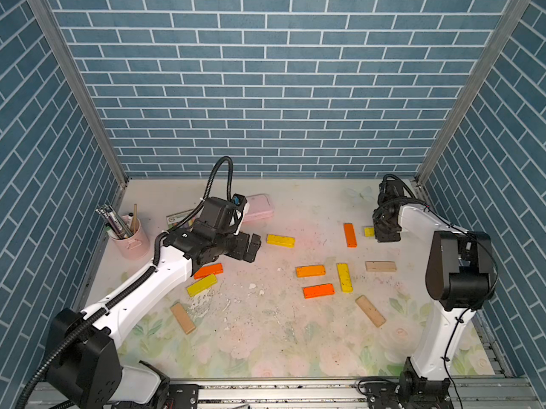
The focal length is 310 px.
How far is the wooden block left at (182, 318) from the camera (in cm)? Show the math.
Opposite edges: (174, 305), (191, 332)
Actual size ≈ 9.4 cm
Apparent size = √((191 - 174)² + (332 - 305)²) = 32 px
Depth = focal length × actual size / apparent size = 310 × 9.4 / 32 = 91.1 cm
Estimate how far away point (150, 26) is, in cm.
84.5
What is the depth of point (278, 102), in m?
1.018
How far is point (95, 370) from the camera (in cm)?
40.1
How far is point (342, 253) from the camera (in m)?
1.030
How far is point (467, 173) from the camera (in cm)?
100.8
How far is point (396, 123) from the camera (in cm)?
108.5
